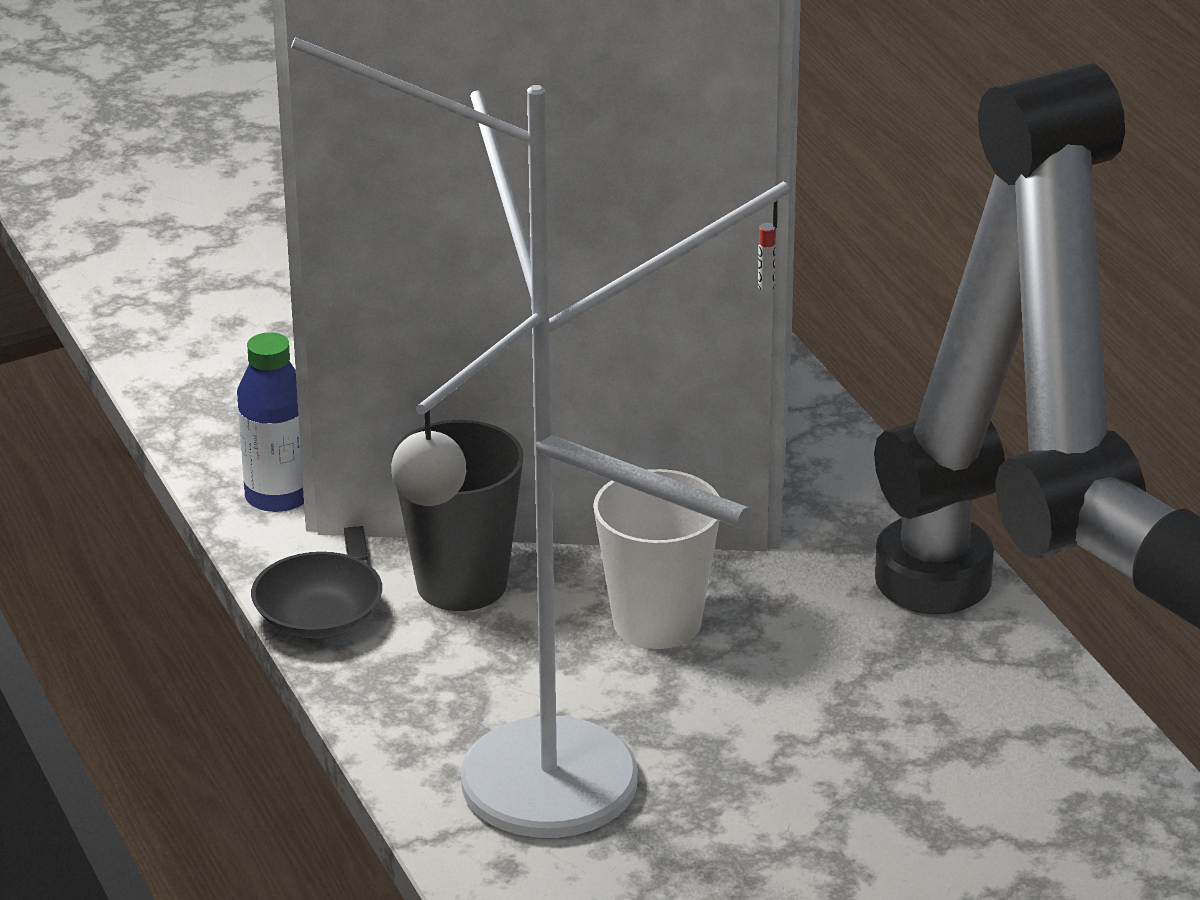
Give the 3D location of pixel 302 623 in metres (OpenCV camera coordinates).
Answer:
(-0.207, 0.121, 2.567)

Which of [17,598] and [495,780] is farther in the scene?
[17,598]

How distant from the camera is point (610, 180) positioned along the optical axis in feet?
8.131

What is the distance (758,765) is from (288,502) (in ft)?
1.461

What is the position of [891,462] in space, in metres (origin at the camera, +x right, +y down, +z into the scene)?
(0.201, 0.009, 2.540)

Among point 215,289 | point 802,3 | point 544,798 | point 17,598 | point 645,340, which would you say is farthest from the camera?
point 802,3

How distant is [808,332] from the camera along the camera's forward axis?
453.2 cm

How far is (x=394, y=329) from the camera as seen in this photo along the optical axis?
255.8 centimetres

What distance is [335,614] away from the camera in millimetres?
2575

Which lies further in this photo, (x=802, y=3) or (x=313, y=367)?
(x=802, y=3)

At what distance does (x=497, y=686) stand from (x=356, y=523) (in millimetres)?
207

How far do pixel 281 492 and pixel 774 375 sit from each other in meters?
0.380

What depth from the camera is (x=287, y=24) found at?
7.972 feet

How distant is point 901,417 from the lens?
4.375 meters

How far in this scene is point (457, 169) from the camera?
2482 mm

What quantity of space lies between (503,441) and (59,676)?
150.7 cm

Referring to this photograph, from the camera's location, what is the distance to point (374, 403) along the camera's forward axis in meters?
2.594
